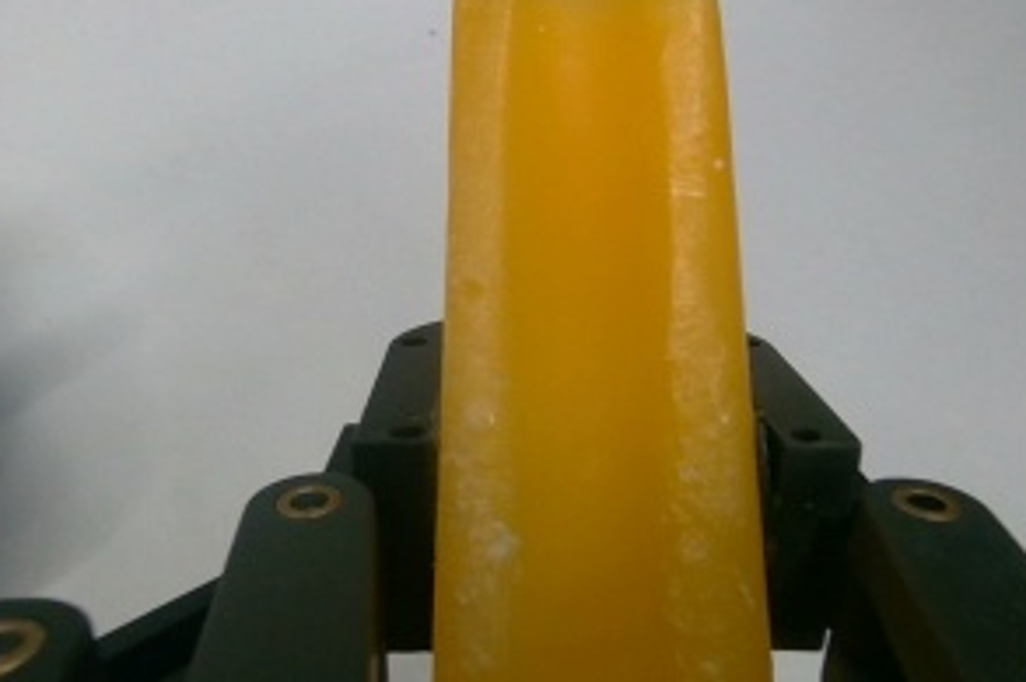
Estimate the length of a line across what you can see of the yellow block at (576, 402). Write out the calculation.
Real span: about 3.1 cm
Opposite edges: (442, 402), (747, 402)
Span in pixels = 747 - 442 = 305 px
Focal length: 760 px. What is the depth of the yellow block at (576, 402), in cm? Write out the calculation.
Depth = focal length * real span / span in pixels = 760 * 3.1 / 305 = 7.7 cm
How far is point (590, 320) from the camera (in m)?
0.079
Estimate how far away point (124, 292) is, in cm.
22.2
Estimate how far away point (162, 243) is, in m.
0.229
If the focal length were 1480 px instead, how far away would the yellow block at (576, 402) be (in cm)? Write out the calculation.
Depth = focal length * real span / span in pixels = 1480 * 3.1 / 305 = 15.0 cm
